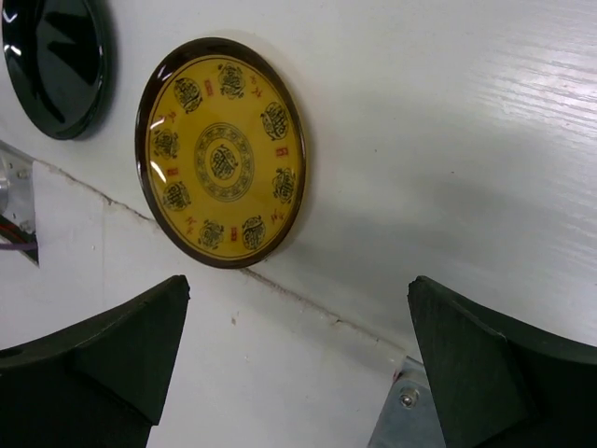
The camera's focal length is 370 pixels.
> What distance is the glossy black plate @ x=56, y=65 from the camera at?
32.7 centimetres.
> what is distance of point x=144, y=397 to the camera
10.6 centimetres.
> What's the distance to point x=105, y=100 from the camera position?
30.7 centimetres.
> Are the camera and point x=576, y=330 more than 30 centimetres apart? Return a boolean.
False
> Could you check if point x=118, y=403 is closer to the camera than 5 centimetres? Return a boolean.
False
